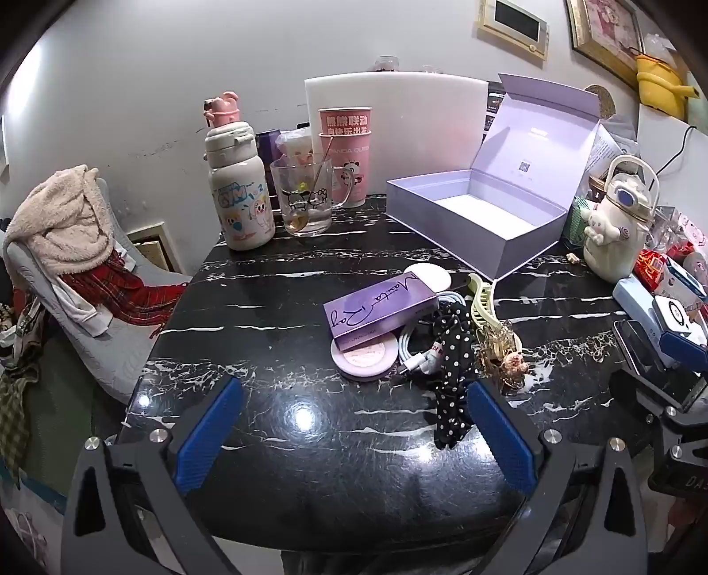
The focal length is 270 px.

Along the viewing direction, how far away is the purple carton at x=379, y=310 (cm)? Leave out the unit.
21.7

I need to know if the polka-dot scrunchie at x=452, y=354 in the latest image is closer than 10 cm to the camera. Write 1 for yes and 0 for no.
0

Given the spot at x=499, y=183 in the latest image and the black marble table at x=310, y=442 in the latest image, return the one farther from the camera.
spot at x=499, y=183 in the latest image

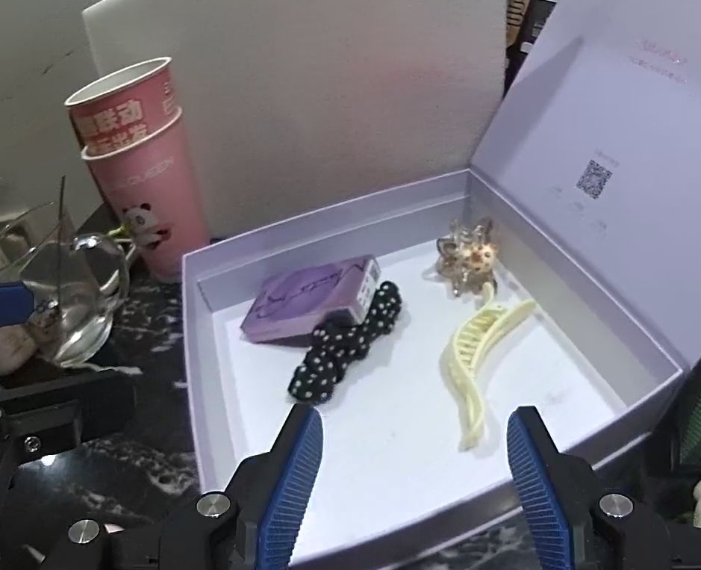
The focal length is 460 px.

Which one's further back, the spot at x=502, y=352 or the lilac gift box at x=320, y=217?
lilac gift box at x=320, y=217

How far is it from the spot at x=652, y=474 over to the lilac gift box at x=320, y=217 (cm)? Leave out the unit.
26.8

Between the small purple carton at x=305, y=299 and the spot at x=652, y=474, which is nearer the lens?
spot at x=652, y=474

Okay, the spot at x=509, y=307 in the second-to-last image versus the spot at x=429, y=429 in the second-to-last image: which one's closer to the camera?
spot at x=429, y=429 in the second-to-last image

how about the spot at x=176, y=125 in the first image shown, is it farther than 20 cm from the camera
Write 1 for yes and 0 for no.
1

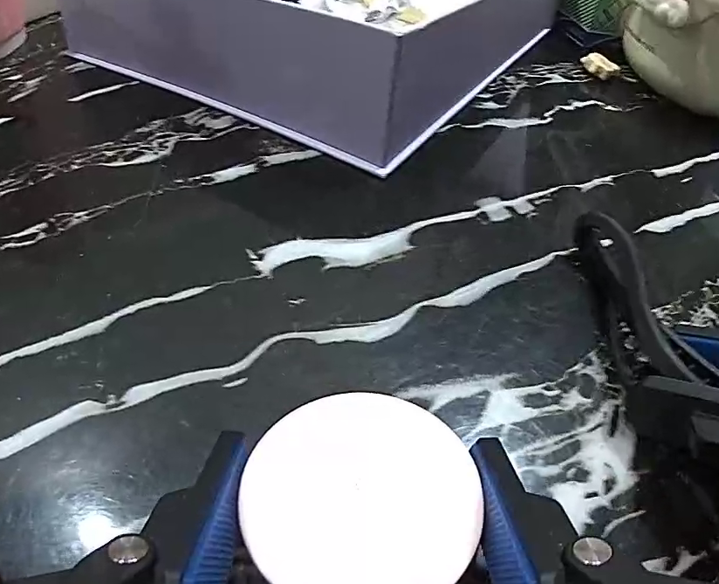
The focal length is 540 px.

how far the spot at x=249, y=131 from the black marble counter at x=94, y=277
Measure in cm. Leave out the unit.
9.2

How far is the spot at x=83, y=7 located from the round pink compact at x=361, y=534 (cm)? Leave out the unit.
28.3

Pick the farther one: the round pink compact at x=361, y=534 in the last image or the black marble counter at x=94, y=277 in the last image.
black marble counter

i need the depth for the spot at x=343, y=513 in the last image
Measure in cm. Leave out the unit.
9.7

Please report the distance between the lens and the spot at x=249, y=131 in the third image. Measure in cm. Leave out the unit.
21.5

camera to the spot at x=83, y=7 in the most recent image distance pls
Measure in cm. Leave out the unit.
23.0

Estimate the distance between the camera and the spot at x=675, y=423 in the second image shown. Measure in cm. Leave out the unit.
19.7

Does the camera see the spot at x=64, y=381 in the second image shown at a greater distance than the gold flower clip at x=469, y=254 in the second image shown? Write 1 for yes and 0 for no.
0

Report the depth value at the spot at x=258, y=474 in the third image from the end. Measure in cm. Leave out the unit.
15.1

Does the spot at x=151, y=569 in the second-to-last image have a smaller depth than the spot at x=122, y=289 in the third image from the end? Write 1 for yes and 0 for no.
1

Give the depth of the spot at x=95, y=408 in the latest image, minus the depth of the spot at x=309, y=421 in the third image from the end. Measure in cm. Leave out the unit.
-5.2

